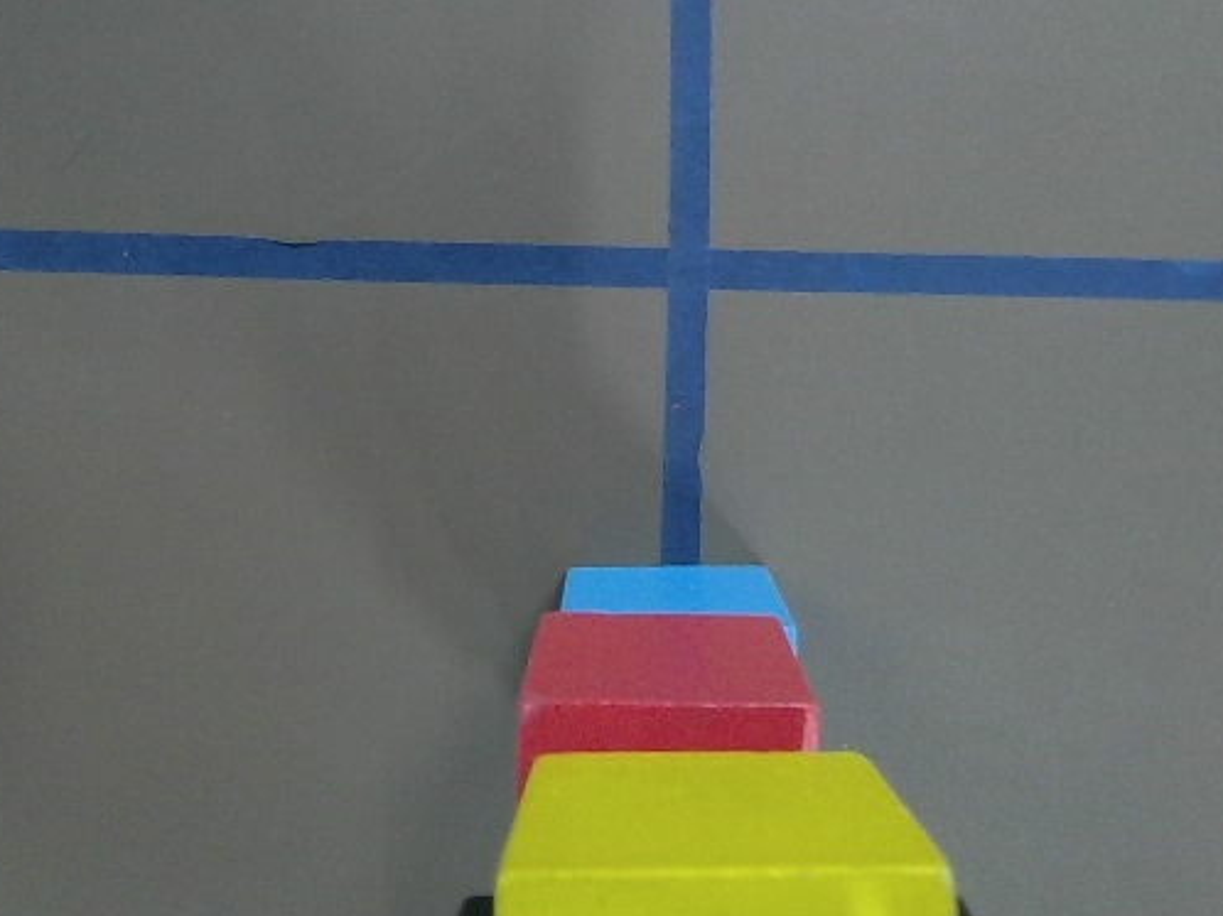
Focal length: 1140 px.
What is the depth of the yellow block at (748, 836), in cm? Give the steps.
Real size ≈ 5.2 cm
Opposite edges: (512, 836), (927, 836)
Apparent size = 927 − 512 = 415 px
Distance = focal length × real size / apparent size = 1140 × 5.2 / 415 = 14.3 cm
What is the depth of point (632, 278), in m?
0.279
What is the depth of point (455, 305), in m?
0.278
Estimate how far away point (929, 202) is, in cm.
28.0
